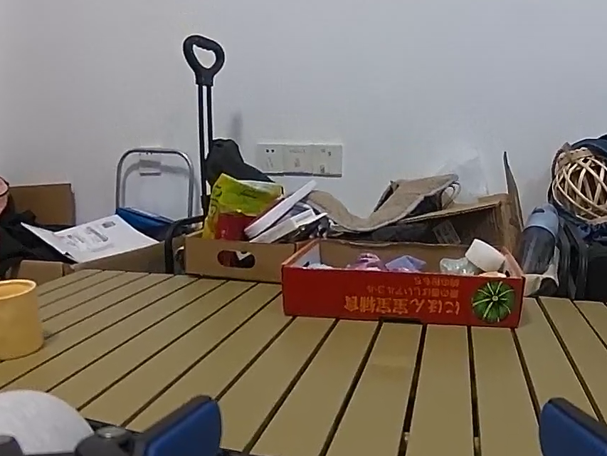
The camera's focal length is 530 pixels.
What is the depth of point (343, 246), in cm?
90.9
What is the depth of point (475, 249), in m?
0.834
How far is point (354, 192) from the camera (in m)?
1.445
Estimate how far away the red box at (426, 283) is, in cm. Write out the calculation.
Physical size ≈ 31.9 cm
Edge pixels: (282, 276), (524, 289)
Apparent size = √((524 − 282)² + (289 − 276)²) = 242 px
Distance from the camera = focal length × physical size ÷ apparent size = 530 × 31.9 ÷ 242 = 69.9 cm
